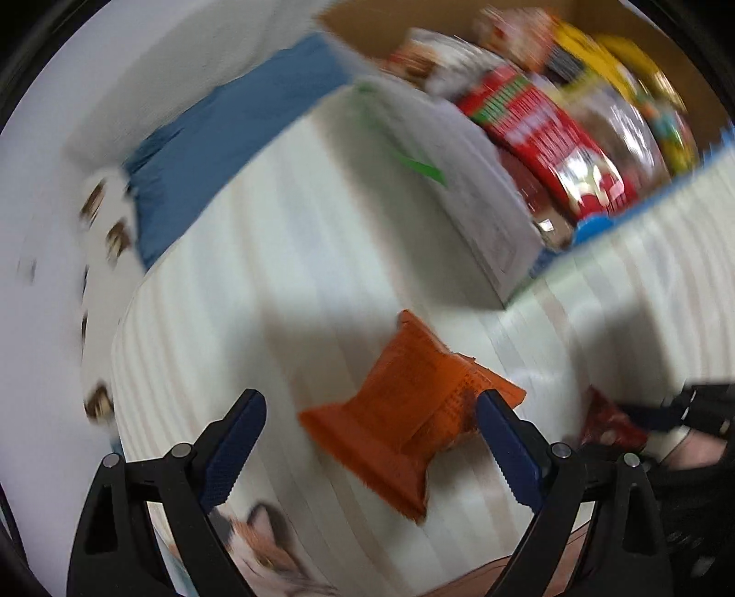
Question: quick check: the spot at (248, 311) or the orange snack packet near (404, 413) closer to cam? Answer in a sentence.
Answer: It looks like the orange snack packet near (404, 413) is nearer.

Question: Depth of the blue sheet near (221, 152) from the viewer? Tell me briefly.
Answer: About 27.5 inches.

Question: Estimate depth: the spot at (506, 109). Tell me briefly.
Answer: 5.3 inches.

